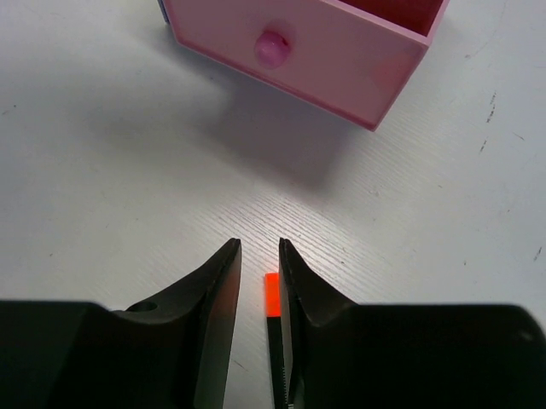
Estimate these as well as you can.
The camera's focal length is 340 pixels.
Taken left-right from the claw, the pink drawer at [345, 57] is located 4.3cm right.
Projected onto the approach axis, the distance from the fingertips to the pink drawer comes to 8.8cm.
